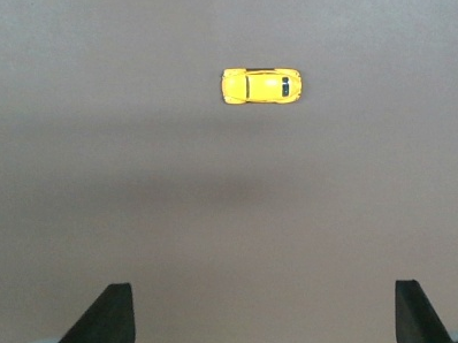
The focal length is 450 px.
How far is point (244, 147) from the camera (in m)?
0.623
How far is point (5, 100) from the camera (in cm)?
61.8
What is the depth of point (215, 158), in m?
0.626
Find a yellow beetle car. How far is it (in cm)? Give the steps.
Position in the image: (242, 84)
Edge pixels: (221, 86), (300, 86)
Apparent span = 300 - 221 = 79 px
Real span: about 10.3 cm
Depth = focal length * real span / apparent span = 450 * 10.3 / 79 = 58.7 cm
